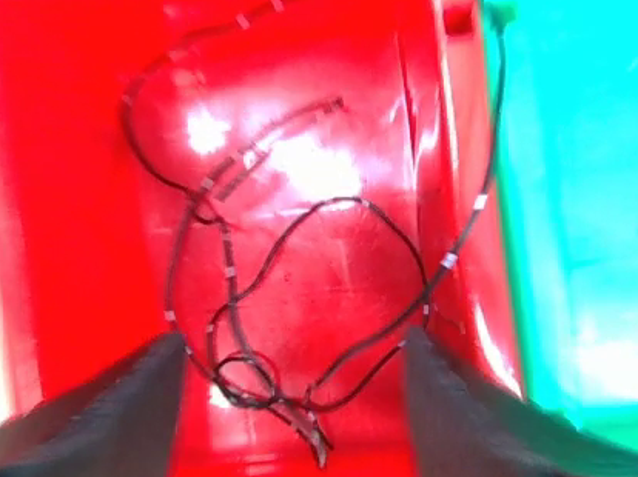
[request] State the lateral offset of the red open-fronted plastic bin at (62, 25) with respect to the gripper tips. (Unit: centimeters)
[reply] left 6.0
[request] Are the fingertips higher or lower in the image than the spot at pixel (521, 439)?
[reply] higher
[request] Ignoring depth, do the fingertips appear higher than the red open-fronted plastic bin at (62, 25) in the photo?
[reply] no
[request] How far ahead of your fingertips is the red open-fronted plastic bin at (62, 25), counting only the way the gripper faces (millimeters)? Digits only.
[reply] 68
